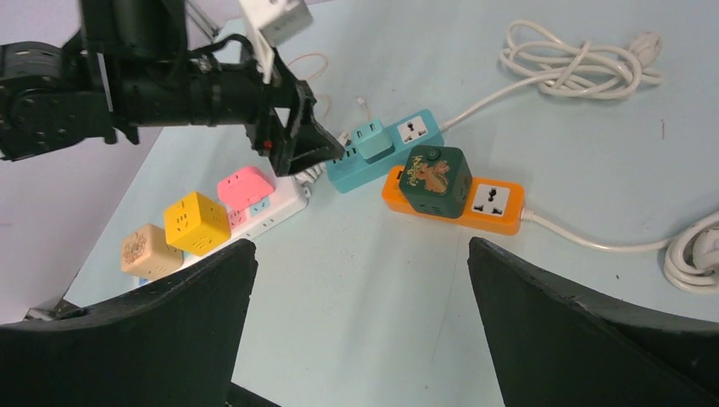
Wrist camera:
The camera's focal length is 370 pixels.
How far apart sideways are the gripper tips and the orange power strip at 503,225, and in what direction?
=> right 6 inches
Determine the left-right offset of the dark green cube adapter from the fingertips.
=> right 3 inches
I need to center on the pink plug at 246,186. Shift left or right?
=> left
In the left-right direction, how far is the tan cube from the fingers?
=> left 11 inches
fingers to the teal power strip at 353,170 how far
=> 13 inches
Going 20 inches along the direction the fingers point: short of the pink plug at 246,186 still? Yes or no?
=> no
